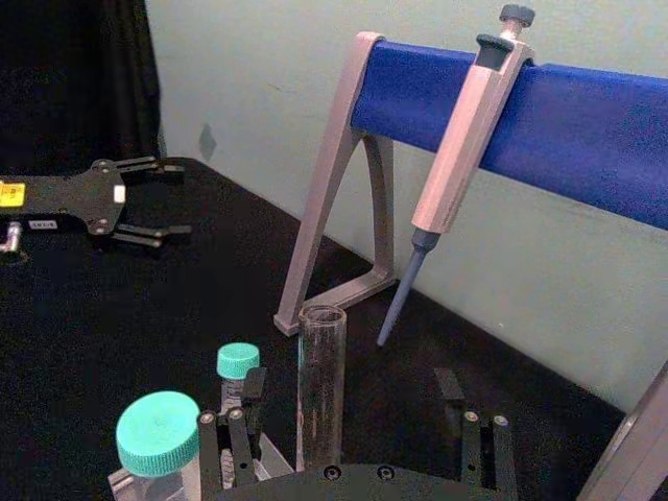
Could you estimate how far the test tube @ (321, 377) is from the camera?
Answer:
15.6 centimetres.
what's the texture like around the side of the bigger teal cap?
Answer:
it has fine vertical ridges around the side.
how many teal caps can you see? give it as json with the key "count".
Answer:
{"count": 2}
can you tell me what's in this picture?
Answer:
a pipette hangs on a rack with a blue bar above a black surface, with a clear glass tube, two teal-capped containers and robot grippers also in view.
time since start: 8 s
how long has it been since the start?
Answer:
it's been 8 seconds since the start.
